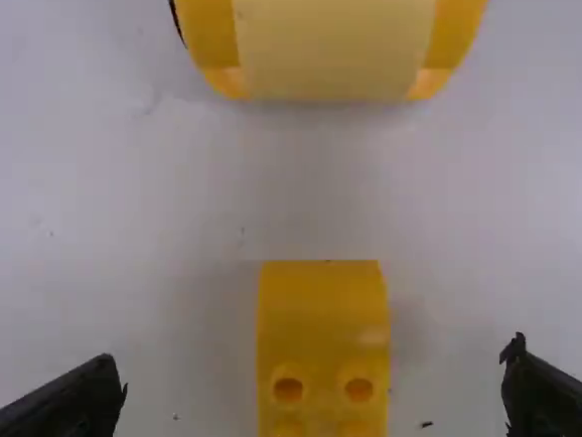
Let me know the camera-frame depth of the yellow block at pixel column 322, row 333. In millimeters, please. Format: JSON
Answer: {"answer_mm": 82}
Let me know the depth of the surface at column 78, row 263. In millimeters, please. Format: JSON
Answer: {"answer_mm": 110}
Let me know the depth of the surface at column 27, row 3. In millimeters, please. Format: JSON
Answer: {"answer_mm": 100}
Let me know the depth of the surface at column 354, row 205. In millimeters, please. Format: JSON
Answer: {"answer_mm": 105}
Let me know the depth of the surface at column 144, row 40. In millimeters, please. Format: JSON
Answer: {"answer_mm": 101}
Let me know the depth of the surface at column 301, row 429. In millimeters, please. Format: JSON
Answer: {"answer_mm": 83}
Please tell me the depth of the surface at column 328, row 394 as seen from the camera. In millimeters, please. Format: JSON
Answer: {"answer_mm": 82}
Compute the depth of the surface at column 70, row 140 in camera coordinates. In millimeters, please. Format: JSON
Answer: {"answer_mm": 105}
